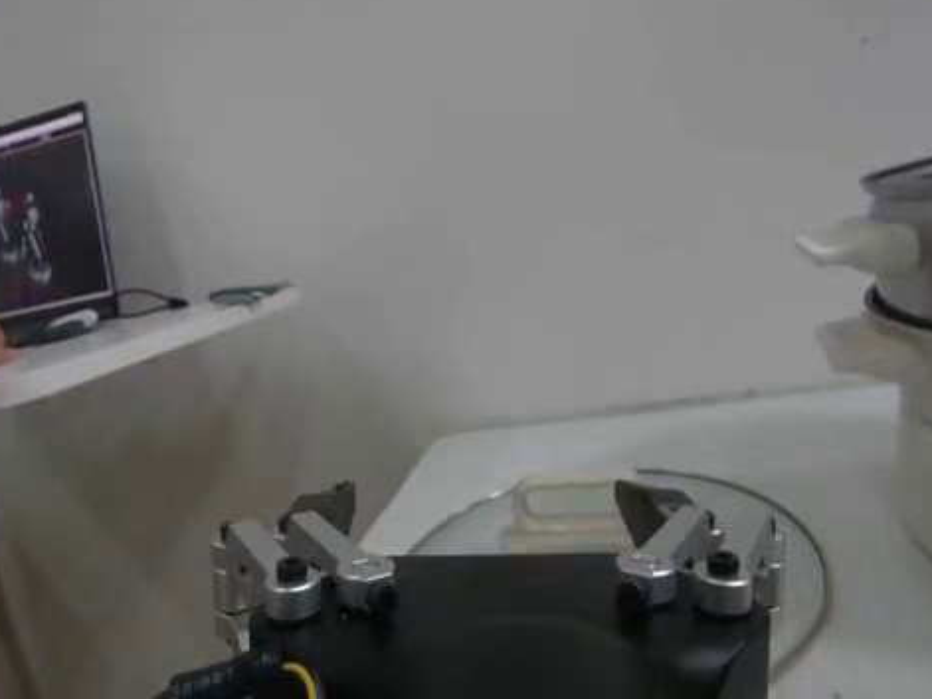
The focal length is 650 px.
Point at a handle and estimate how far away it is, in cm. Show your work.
Location: (875, 246)
Edge pixels: (800, 237), (918, 253)
Size in pixels = sqrt((918 - 800)^2 + (253 - 237)^2) = 119 px
Physical size ≈ 6.1 cm
Distance from the camera = focal length * physical size / size in pixels = 650 * 6.1 / 119 = 33.3 cm
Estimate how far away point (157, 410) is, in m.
0.891
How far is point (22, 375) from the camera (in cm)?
39.8
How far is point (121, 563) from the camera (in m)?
0.977
